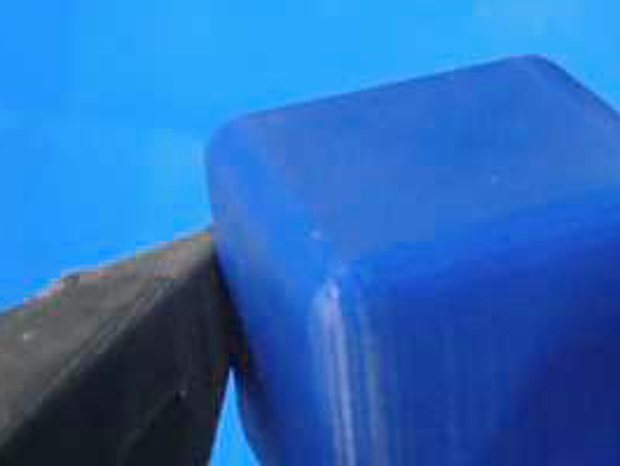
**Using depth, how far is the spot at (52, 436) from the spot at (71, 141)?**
Roughly 474 mm in a straight line.

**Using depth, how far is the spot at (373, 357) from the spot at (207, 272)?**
Roughly 26 mm in a straight line.

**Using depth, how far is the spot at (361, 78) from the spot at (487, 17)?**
Roughly 66 mm in a straight line.

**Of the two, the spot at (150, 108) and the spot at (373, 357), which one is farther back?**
The more distant is the spot at (150, 108).

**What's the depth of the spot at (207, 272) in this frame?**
Around 145 mm.

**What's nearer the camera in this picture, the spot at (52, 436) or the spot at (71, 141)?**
The spot at (52, 436) is the nearer one.

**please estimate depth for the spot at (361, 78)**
Around 607 mm.

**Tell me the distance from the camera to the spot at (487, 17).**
The camera is 632 mm from the spot at (487, 17).

